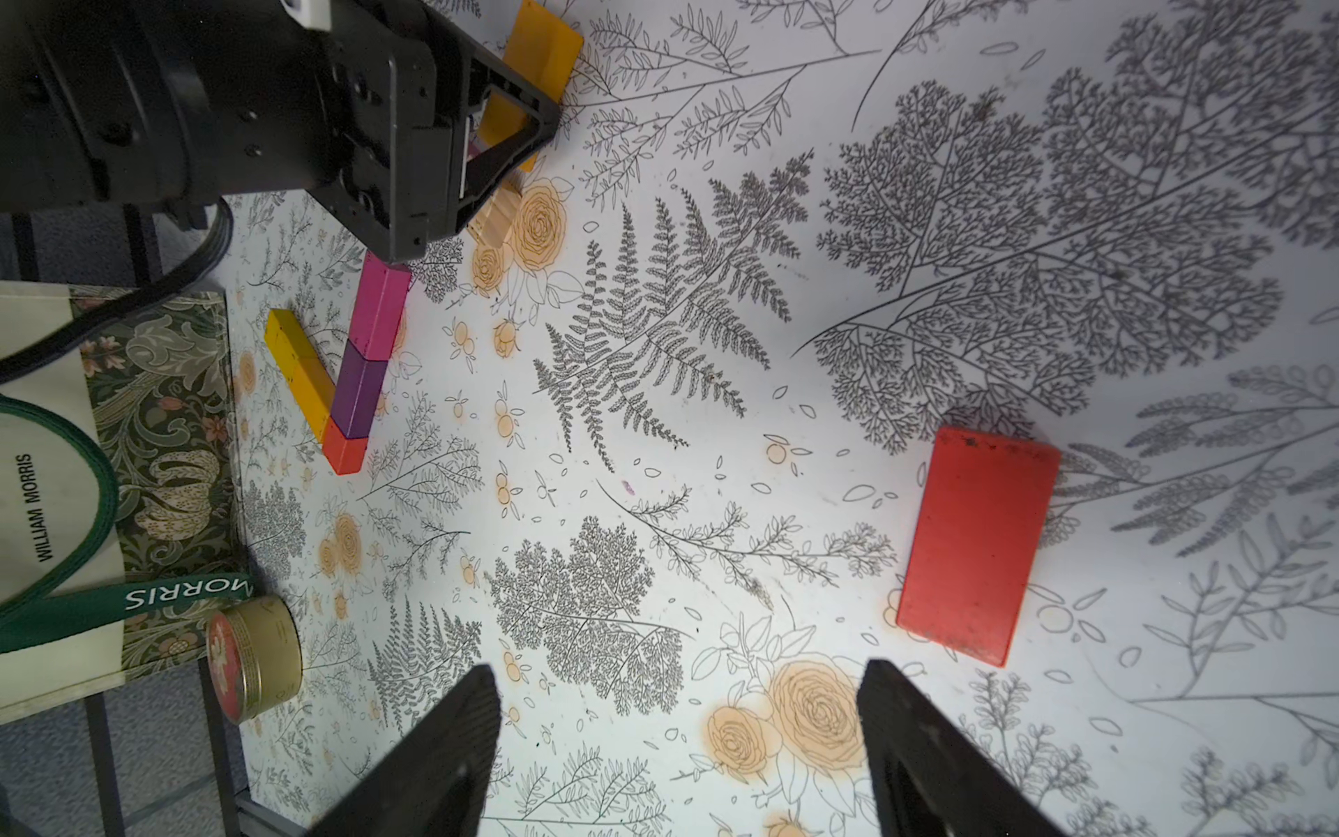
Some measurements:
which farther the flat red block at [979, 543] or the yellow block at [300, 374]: The yellow block.
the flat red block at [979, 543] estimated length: 0.061 m.
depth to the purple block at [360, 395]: 0.317 m.
